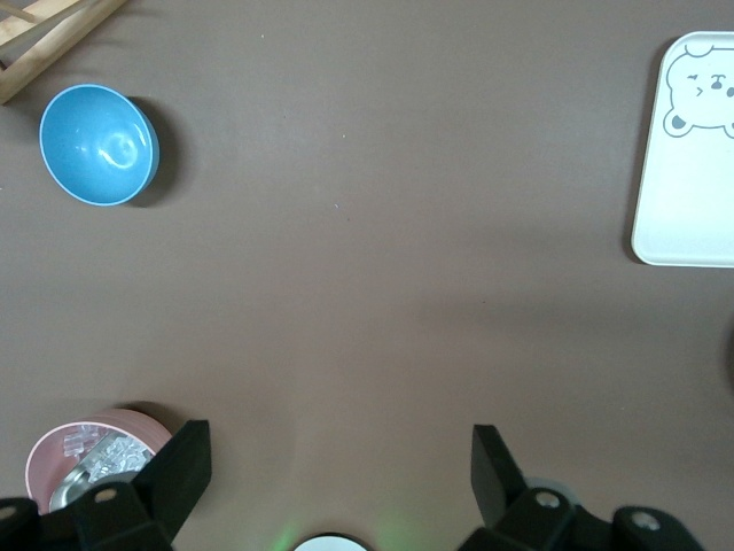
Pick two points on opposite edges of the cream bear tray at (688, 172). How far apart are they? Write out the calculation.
Real size ≈ 26.8 cm
Edges: (682, 37), (682, 265)
Apparent size = 265 − 37 = 228 px
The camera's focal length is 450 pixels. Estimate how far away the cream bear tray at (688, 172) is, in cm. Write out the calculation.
Distance from the camera = focal length × real size / apparent size = 450 × 26.8 / 228 = 52.9 cm
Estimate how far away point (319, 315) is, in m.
0.603
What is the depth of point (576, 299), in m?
0.583
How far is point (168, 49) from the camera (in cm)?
53.6
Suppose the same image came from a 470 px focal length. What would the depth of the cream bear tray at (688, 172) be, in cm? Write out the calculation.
Distance from the camera = focal length × real size / apparent size = 470 × 26.8 / 228 = 55.2 cm
